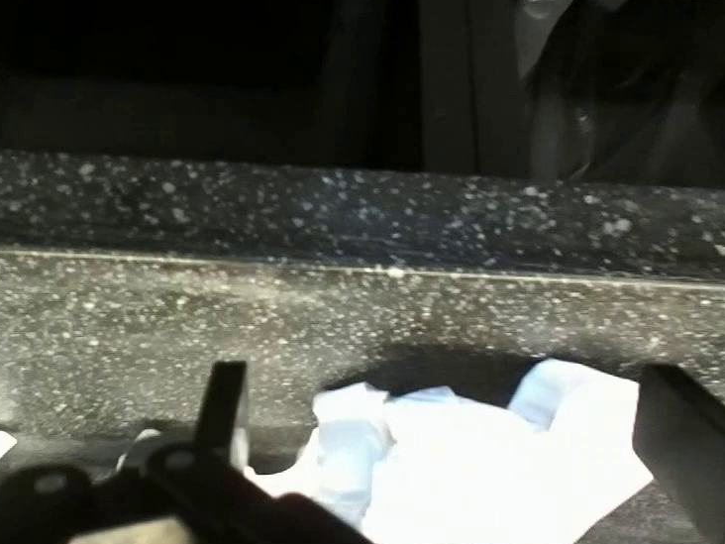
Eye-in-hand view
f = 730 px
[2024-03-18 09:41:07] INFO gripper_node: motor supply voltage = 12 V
Operator: What distance is point (677, 163) from the camera at, in centimeters? Round it.
Robot: 73 centimeters
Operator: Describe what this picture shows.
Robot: A wrist-camera view of a dark speckled surface with a bright, overexposed crumpled white item near black gripper parts, and a very dark area at the top.
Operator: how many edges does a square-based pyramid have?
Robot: A square-based pyramid has 8 edges.
Operator: How far is point (412, 456) located from point (523, 516), in centimeters? Round it.
Robot: 5 centimeters
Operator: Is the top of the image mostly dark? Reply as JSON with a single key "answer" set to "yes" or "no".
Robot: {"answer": "yes"}
Operator: How far off is point (412, 456) from whoever took this picture, in centimeters? Round it.
Robot: 24 centimeters
Operator: How far off is the spot at (481, 469) from whoever took this picture, in centimeters? Round it.
Robot: 24 centimeters
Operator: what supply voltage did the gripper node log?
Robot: It logged a motor supply voltage of 12 V.
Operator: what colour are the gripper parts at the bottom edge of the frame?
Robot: They're black.
